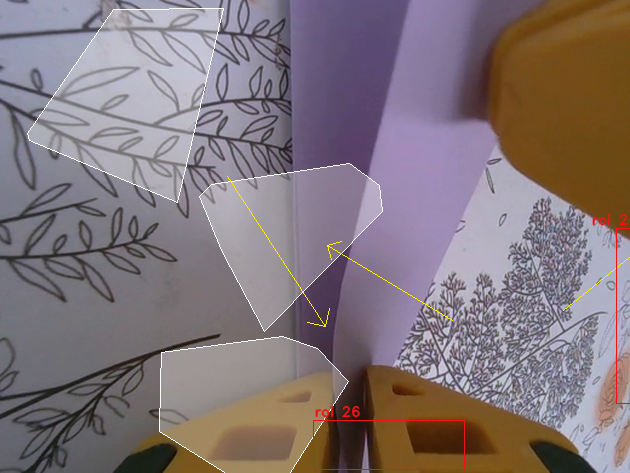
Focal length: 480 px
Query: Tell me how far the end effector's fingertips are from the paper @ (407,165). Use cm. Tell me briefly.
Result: The paper @ (407,165) sits 4.6cm from the gripper's fingertips.
